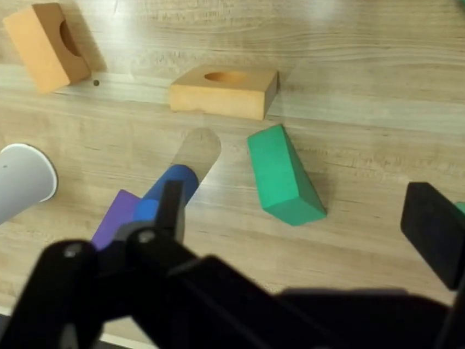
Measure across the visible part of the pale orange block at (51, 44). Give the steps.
Actual size ≈ 5.2 cm
Opposite edges: (22, 59), (71, 35)
Apparent size = √((71 − 22)² + (59 − 35)²) = 55 px
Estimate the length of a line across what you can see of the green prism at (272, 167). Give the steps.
Actual size ≈ 9.9 cm
Opposite edges: (256, 133), (301, 224)
Apparent size = √((301 − 256)² + (224 − 133)²) = 102 px
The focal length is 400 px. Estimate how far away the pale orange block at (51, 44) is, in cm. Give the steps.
Distance = focal length × actual size / apparent size = 400 × 5.2 / 55 = 37.8 cm
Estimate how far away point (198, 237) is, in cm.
45.1
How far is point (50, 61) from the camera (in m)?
0.368
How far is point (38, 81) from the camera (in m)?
0.379
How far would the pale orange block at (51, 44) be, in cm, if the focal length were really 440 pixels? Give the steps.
Distance = focal length × actual size / apparent size = 440 × 5.2 / 55 = 41.6 cm
